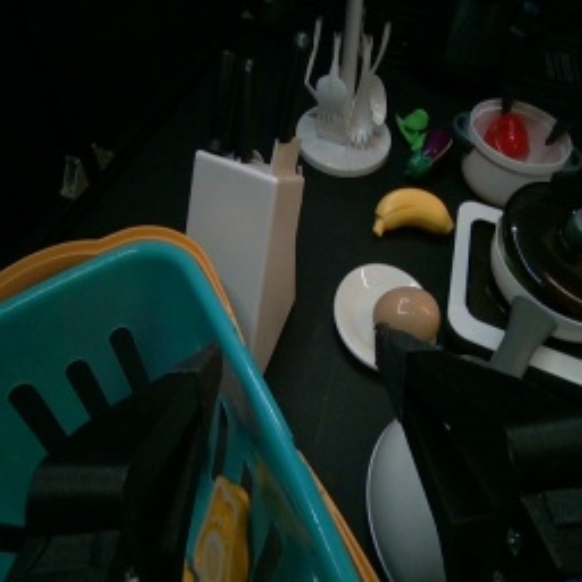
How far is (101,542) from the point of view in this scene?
6.8 cm

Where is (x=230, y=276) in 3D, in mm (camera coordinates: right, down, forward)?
(-49, -10, 283)

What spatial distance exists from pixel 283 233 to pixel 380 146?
0.991ft

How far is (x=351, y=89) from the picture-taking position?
1.572 ft

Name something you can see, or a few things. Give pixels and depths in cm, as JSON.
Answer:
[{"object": "white rectangular knife block", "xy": [244, 228], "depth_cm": 27.3}, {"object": "curved yellow banana", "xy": [412, 210], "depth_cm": 43.1}]

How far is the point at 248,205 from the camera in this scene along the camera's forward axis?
0.269 metres

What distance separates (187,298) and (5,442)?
14.3 centimetres

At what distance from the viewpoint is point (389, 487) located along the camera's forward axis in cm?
26.8

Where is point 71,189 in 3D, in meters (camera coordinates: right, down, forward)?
(-0.283, -0.100, 0.453)

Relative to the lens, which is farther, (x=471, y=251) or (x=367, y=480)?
(x=471, y=251)

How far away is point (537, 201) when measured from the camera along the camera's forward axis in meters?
0.351

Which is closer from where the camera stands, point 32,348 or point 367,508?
point 32,348

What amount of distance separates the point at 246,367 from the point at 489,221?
34.5 centimetres

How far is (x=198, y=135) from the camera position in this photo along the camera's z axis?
0.564 metres

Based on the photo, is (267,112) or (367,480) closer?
(367,480)

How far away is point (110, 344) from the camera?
0.828ft

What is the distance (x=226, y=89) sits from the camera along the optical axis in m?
0.268

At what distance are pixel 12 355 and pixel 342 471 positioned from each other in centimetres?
24.6
